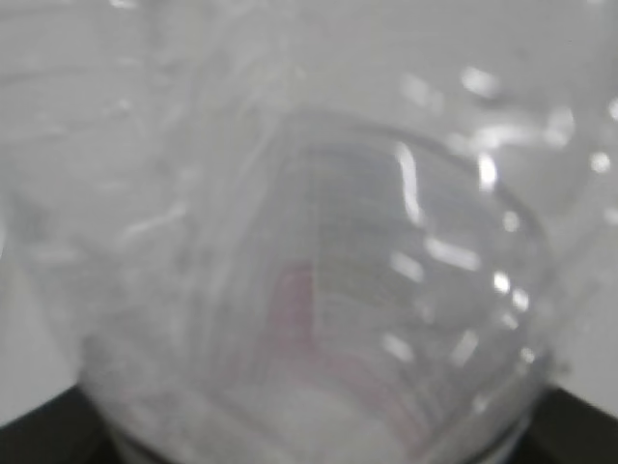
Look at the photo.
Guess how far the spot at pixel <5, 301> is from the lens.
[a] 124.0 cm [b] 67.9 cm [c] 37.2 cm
c
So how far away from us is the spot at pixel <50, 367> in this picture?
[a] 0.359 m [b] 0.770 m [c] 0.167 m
a
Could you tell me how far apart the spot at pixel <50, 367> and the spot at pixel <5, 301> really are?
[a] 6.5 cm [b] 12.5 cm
a
